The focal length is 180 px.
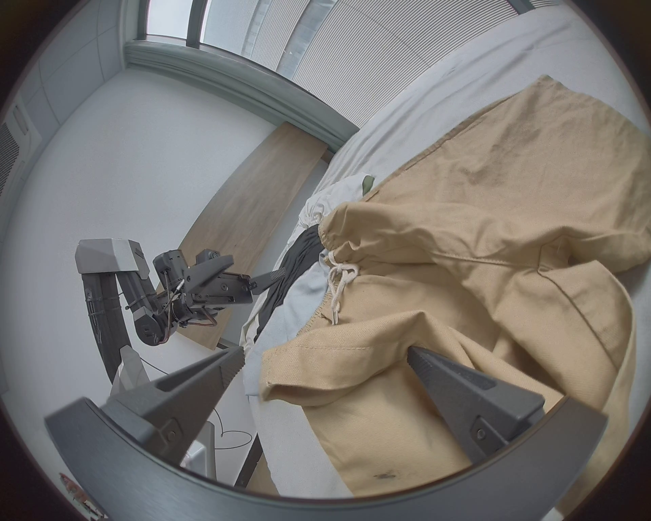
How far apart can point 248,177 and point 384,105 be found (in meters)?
0.959

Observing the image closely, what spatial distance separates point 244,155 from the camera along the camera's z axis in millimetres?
971

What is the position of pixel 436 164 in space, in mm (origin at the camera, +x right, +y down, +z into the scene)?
(155, -134, 200)

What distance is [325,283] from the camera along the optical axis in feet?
1.048

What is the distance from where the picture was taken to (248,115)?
1.031 m

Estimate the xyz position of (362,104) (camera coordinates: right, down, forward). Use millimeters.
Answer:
(243, -1026, 901)

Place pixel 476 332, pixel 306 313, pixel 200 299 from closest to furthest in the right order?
pixel 476 332 → pixel 200 299 → pixel 306 313

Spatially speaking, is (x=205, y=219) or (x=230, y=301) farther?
(x=205, y=219)

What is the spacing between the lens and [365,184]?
381 mm

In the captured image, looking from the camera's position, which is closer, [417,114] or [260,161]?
[417,114]

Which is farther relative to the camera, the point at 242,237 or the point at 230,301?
the point at 242,237

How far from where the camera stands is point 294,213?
3.431 feet

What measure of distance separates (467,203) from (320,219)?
38.4cm

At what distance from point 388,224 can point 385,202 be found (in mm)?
140

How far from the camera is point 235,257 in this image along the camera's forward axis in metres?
0.830

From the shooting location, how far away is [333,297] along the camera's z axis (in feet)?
0.770

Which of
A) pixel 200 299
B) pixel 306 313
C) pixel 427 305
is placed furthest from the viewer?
pixel 306 313

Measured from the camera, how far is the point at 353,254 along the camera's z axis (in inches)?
9.58

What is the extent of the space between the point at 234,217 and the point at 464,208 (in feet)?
3.190

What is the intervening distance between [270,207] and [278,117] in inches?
30.34

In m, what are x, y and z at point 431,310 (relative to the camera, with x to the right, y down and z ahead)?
(0.085, 0.039, 0.125)

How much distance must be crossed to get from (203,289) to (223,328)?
2.335 feet

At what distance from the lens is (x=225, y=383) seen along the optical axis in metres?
0.068
